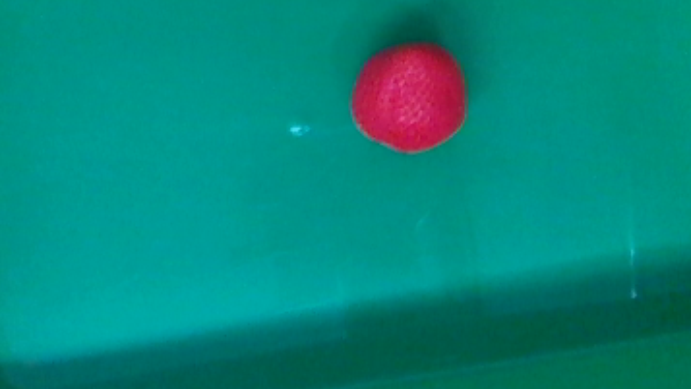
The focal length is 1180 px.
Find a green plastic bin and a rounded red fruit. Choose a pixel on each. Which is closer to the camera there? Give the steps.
Green plastic bin: at (31, 221), depth ≈ 57.2 cm
Rounded red fruit: at (411, 86), depth ≈ 51.3 cm
Comparison: 51.3 < 57.2
Closer to the camera: rounded red fruit
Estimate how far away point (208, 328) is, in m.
0.57
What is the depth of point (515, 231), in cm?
56.2
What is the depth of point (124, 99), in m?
0.56
